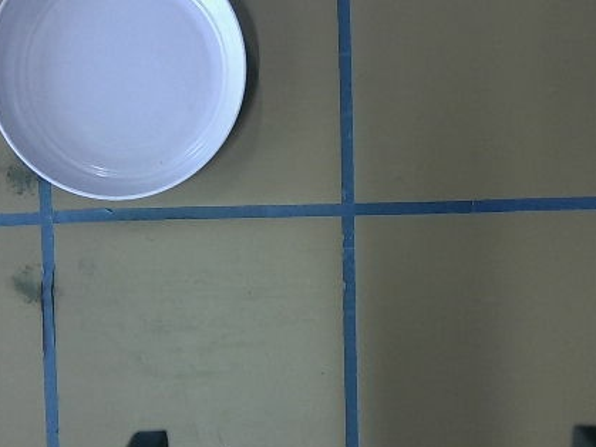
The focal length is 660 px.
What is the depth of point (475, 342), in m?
0.516
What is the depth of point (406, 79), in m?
0.514
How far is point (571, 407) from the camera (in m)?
0.515
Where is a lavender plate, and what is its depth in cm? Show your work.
Location: (114, 67)
Opposite edges: (1, 3), (230, 133)
Size in pixels = sqrt((230 - 1)^2 + (133 - 3)^2) = 263 px
Physical size: about 19.8 cm
Depth = focal length * physical size / size in pixels = 660 * 19.8 / 263 = 49.7 cm
